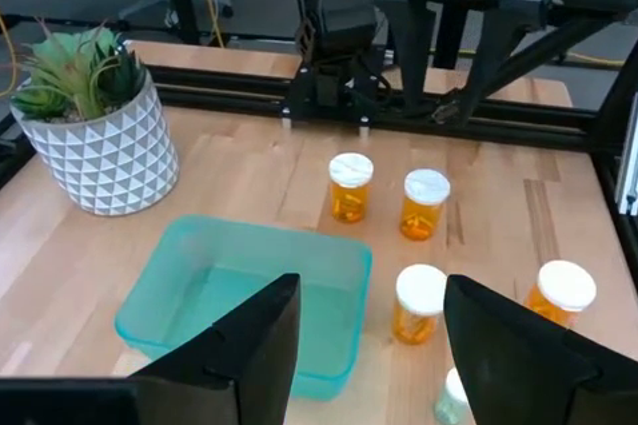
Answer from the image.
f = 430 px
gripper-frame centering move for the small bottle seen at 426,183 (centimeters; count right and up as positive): [+8.2, -5.4]
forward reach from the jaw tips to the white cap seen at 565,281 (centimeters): 22.6
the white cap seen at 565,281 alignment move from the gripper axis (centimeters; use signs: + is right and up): [+18.3, -11.2]
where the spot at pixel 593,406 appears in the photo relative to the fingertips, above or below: below
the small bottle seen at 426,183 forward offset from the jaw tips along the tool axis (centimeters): 32.6
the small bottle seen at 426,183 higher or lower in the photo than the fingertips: higher
